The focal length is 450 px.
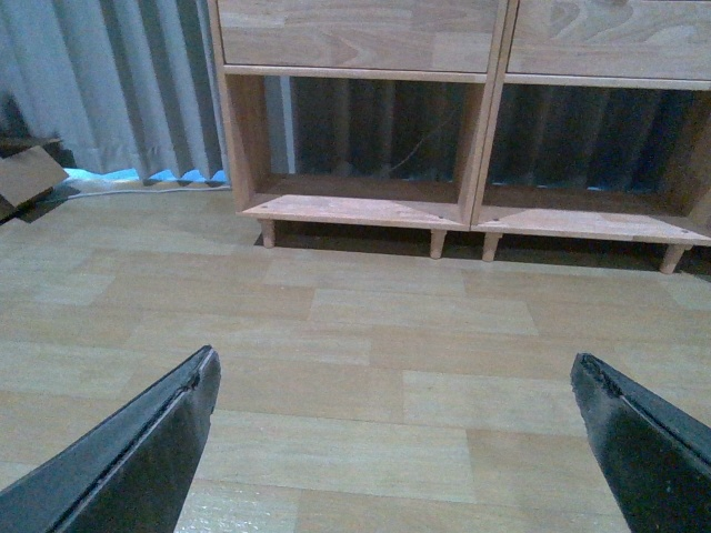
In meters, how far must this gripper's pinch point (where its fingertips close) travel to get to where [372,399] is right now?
0.707

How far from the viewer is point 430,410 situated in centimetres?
76.1

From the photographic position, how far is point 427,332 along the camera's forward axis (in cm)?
92.8

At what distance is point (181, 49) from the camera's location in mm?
1293

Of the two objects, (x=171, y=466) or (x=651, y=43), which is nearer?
(x=171, y=466)

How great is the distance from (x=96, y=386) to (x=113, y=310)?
0.235m

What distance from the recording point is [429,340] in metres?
0.909

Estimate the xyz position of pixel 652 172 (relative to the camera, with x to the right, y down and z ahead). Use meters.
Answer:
(0.891, -0.300, 1.315)

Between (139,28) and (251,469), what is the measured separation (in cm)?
126.0

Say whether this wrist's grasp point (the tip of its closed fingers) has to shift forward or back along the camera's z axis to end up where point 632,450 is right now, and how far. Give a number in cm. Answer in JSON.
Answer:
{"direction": "back", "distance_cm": 1.9}

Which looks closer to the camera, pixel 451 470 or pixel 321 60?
pixel 451 470

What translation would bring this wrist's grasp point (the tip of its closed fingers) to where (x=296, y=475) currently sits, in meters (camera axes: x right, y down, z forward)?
(-0.096, 0.278, 0.550)

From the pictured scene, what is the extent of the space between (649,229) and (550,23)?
0.603m

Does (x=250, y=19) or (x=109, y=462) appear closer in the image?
(x=109, y=462)

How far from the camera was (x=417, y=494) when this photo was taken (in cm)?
63.0

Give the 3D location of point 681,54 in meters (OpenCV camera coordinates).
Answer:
(0.638, -0.426, 0.860)

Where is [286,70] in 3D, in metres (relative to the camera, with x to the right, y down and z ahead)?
(-0.148, -0.433, 0.945)

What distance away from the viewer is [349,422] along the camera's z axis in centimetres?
73.5

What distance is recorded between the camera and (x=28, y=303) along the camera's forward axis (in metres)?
0.991

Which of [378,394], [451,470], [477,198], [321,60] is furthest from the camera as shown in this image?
[477,198]

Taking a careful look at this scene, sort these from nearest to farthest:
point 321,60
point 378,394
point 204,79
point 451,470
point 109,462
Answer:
point 109,462 → point 451,470 → point 378,394 → point 321,60 → point 204,79

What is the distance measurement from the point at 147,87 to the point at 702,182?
159.6cm

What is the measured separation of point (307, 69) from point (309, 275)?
0.470m

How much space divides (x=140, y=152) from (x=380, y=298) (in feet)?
3.370

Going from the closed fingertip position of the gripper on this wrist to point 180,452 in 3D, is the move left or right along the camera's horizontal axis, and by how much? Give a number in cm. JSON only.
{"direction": "left", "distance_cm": 4.2}

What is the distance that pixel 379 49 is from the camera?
0.903 meters

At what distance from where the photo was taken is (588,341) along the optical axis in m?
0.911
